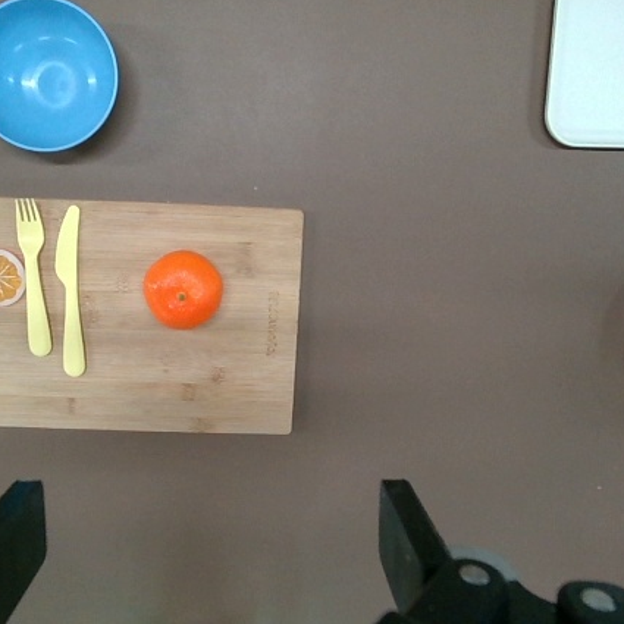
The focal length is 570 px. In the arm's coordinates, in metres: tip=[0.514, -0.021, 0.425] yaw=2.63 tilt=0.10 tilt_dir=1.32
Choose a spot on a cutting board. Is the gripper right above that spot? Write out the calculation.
Cutting board: pixel (213, 378)
Where the gripper would land: (229, 264)
Gap right in the picture: about -0.019 m
Gap up in the picture: about -0.119 m
Picture right, in the arm's axes = (cos(yaw), sin(yaw)) = (cos(2.63), sin(2.63)) = (-0.872, 0.490)
Picture up, in the arm's axes = (-sin(yaw), cos(yaw)) = (-0.490, -0.872)
Move = gap right * picture right + gap up * picture up = -0.019 * (-0.872, 0.490) + (-0.119) * (-0.490, -0.872) = (0.075, 0.094) m
Target = tip + move = (0.514, -0.021) + (0.075, 0.094) = (0.589, 0.073) m
Distance to move = sqrt(0.075^2 + 0.094^2) = 0.120 m
Lined up (within 0.02 m)? 0.120 >= 0.02, so no
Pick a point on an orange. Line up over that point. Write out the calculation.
Orange: pixel (181, 282)
Where the gripper would land: (229, 264)
Gap right in the picture: about -0.043 m
Gap up in the picture: about -0.007 m
Picture right, in the arm's axes = (cos(yaw), sin(yaw)) = (cos(2.63), sin(2.63)) = (-0.872, 0.490)
Picture up, in the arm's axes = (-sin(yaw), cos(yaw)) = (-0.490, -0.872)
Move = gap right * picture right + gap up * picture up = -0.043 * (-0.872, 0.490) + (-0.007) * (-0.490, -0.872) = (0.041, -0.015) m
Target = tip + move = (0.514, -0.021) + (0.041, -0.015) = (0.555, -0.036) m
Distance to move = sqrt(0.041^2 + (-0.015)^2) = 0.044 m
Lined up already (within 0.02 m)? 0.044 >= 0.02, so no
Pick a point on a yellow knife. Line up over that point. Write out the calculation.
Yellow knife: pixel (66, 245)
Where the gripper would land: (229, 264)
Gap right in the picture: about -0.161 m
Gap up in the picture: about 0.023 m
Picture right, in the arm's axes = (cos(yaw), sin(yaw)) = (cos(2.63), sin(2.63)) = (-0.872, 0.490)
Picture up, in the arm's axes = (-sin(yaw), cos(yaw)) = (-0.490, -0.872)
Move = gap right * picture right + gap up * picture up = -0.161 * (-0.872, 0.490) + 0.023 * (-0.490, -0.872) = (0.129, -0.099) m
Target = tip + move = (0.514, -0.021) + (0.129, -0.099) = (0.643, -0.120) m
Distance to move = sqrt(0.129^2 + (-0.099)^2) = 0.163 m
Lined up already (within 0.02 m)? 0.163 >= 0.02, so no
